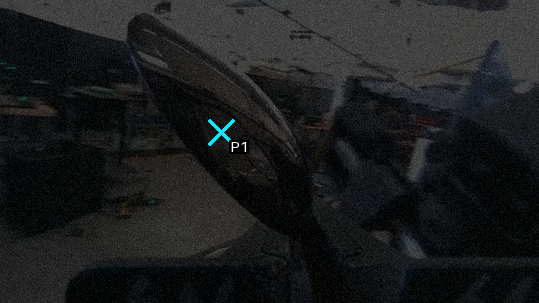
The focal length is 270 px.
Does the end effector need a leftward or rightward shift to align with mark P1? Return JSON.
{"result": "left"}
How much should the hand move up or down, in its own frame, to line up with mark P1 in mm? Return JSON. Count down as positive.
{"down_mm": -37}
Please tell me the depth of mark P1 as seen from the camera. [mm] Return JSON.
{"result_mm": 67}
